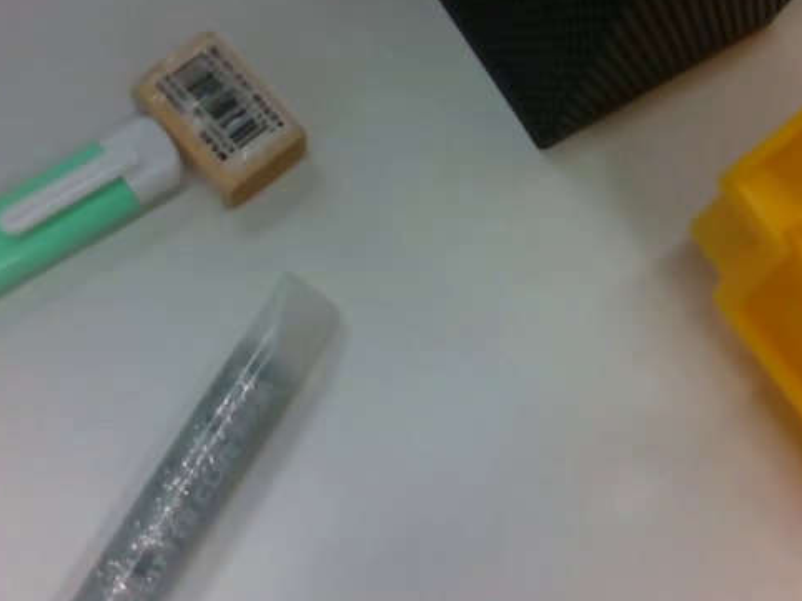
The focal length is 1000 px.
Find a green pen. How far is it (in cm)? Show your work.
Pixel: (102, 185)
Endpoints: (5, 193), (47, 265)
Size in the image = √((47 - 5)² + (265 - 193)²) = 83 px
True size ≈ 1.8 cm
Depth = focal length × true size / size in the image = 1000 × 1.8 / 83 = 21.7 cm
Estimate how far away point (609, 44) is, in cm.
19.0
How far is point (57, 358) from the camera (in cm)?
20.9
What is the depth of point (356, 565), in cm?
20.4
